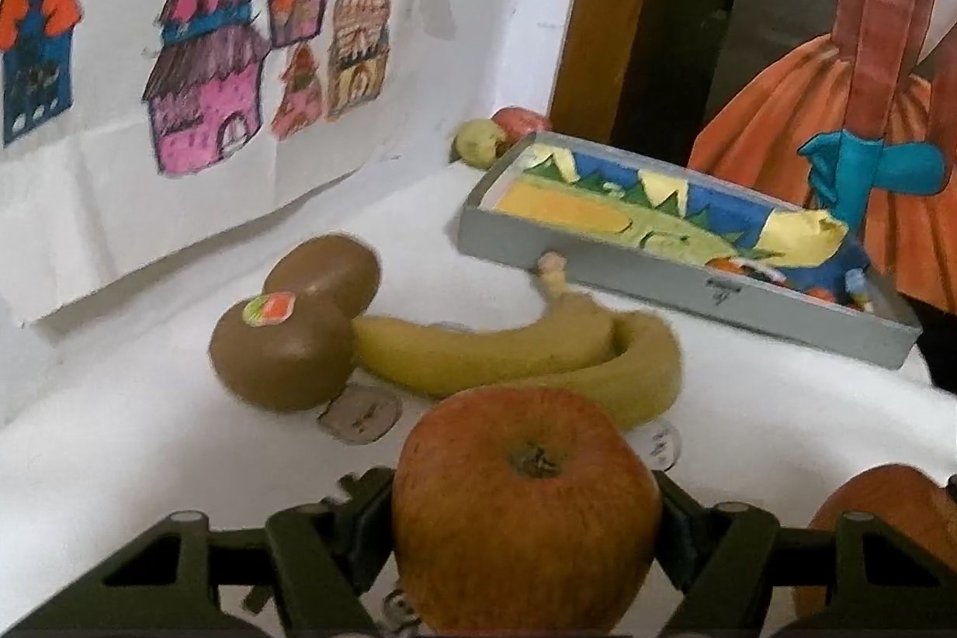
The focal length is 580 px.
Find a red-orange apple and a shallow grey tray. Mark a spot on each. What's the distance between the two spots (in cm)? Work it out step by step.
Red-orange apple: at (525, 513), depth ≈ 10.2 cm
Shallow grey tray: at (884, 338), depth ≈ 36.2 cm
Offset across the image ≈ 26.7 cm
Depth offset = 36.2 - 10.2 = 26.0 cm
Straight-line distance = sqrt(offset across the image^2 + depth offset^2) = sqrt(26.7^2 + 26.0^2) = 37.3 cm
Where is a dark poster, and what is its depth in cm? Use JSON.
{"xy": [892, 81], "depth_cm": 66.3}
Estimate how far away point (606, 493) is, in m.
0.108
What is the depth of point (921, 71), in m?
0.638
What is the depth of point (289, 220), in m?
0.356
